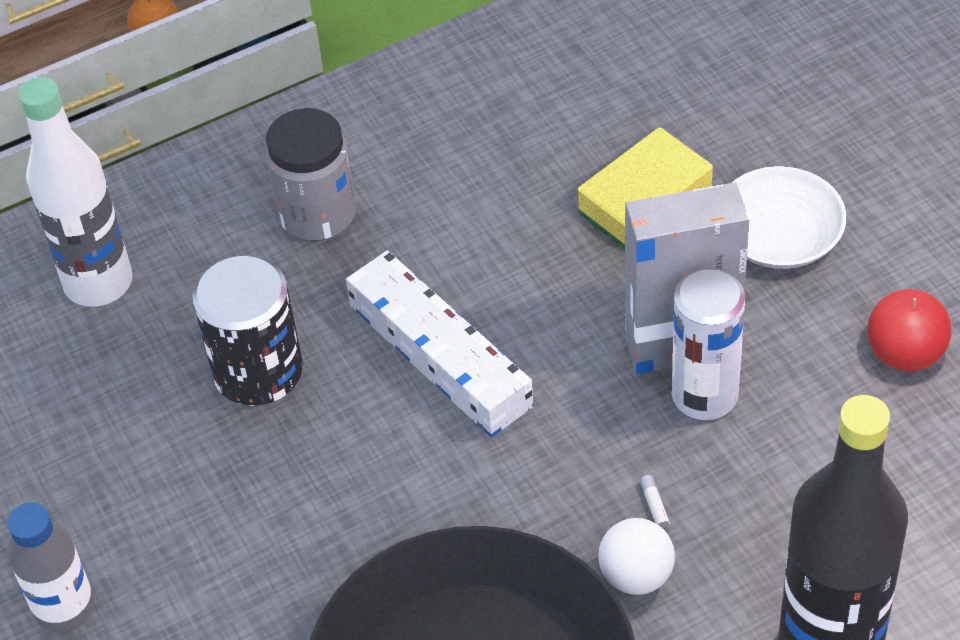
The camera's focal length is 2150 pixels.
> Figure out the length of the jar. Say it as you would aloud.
eleven centimetres
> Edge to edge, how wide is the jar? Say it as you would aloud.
seven centimetres
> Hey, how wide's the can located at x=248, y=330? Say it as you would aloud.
seven centimetres
